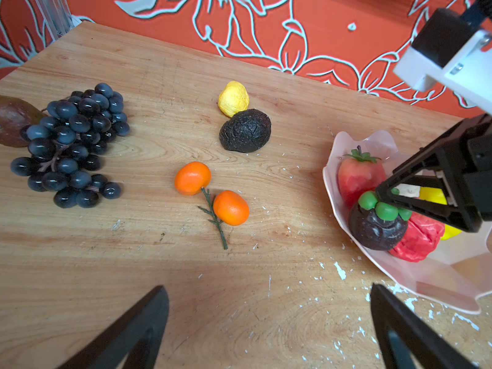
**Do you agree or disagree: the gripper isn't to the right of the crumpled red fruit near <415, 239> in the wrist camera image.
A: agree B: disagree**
A

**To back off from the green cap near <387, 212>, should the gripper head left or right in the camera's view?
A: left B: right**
A

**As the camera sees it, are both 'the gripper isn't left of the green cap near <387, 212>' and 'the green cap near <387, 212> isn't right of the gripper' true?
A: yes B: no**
B

